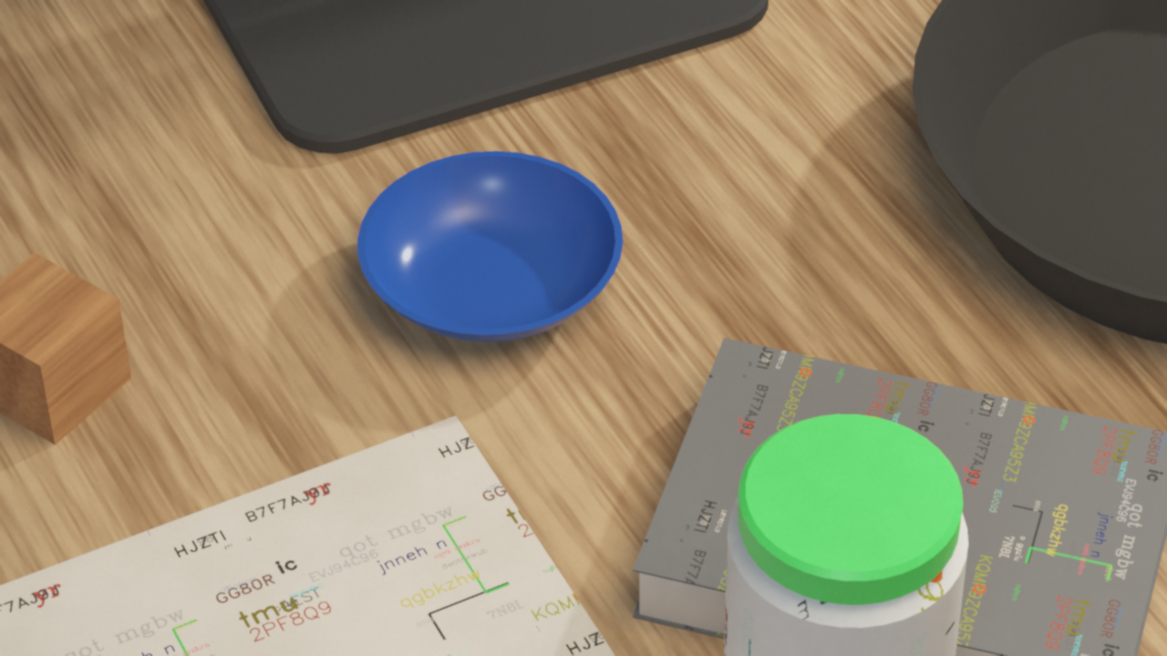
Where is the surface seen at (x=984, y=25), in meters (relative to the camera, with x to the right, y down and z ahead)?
(0.163, -0.123, 1.321)

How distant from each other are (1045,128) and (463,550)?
317 mm

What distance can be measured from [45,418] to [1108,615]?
0.391 m

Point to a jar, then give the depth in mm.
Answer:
(845, 544), 968 mm

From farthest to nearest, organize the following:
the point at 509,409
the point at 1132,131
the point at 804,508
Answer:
the point at 1132,131, the point at 509,409, the point at 804,508

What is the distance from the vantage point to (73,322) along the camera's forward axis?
1.187 metres

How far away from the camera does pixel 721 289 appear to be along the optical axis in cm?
125.5

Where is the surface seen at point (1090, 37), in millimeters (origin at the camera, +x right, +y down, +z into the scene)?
(211, -121, 1352)

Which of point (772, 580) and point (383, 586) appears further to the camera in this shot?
point (383, 586)

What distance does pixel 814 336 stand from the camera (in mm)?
1237

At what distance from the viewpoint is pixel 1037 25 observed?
1341 mm

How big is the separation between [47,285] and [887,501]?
1.213ft

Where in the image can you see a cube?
[57,348]

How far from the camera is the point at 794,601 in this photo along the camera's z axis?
0.975m

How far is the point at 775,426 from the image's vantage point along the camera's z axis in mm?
1168

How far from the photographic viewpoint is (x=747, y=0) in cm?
136.2

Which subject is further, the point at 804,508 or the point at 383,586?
the point at 383,586

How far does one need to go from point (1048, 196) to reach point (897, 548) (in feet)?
1.149

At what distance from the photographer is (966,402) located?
1176mm
